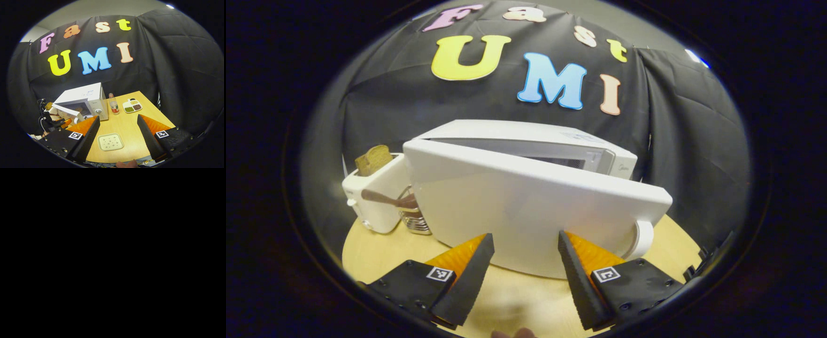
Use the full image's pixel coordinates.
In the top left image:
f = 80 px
more distant: the point at [175, 73] or the point at [99, 134]:
The point at [175, 73].
lens-to-small bottle seen at [114, 107] distance:
52 cm.
camera range to the microwave seen at [84, 96]:
46 cm.
